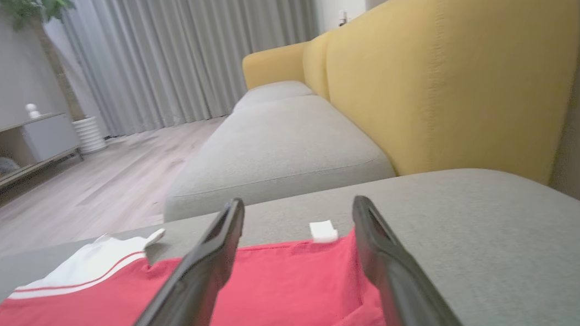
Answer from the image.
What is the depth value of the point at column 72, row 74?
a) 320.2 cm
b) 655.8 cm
a
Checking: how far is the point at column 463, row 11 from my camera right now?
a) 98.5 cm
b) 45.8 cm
b
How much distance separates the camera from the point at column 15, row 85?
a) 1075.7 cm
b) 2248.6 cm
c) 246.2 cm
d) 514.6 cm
c
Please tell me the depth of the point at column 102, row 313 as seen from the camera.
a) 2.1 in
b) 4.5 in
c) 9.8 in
c
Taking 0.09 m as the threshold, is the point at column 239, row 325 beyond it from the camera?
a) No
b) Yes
b
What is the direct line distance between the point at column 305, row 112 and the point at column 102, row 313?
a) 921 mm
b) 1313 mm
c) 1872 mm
a
